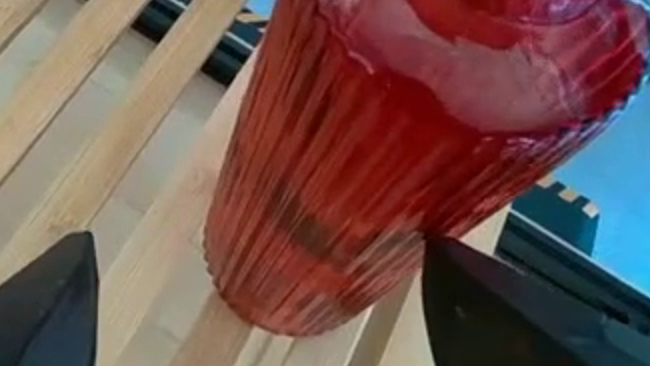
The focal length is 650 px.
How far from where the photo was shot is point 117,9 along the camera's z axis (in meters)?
0.21

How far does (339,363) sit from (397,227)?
0.08 meters

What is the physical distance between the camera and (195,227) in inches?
7.37

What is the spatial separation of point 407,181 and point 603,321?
0.03 meters

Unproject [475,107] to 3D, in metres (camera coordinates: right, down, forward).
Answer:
(0.019, -0.010, 0.089)

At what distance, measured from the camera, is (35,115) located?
183mm

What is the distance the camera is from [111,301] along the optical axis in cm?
17.1

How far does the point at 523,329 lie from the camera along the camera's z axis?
8.2 cm

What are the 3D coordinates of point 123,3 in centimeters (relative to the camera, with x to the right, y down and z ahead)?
(-6.8, -6.0, 20.9)

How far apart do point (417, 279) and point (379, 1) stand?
0.428ft

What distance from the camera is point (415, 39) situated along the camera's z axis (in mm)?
87

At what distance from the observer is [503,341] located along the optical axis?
0.09m

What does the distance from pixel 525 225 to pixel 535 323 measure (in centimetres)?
37.4

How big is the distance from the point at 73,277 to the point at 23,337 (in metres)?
0.02

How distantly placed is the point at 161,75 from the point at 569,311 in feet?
0.51

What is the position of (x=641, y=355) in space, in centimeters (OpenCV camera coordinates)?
(3.1, 1.7, 7.2)

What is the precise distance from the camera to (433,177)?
0.328ft

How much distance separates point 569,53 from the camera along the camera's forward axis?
90 mm

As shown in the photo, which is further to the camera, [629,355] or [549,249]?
[549,249]
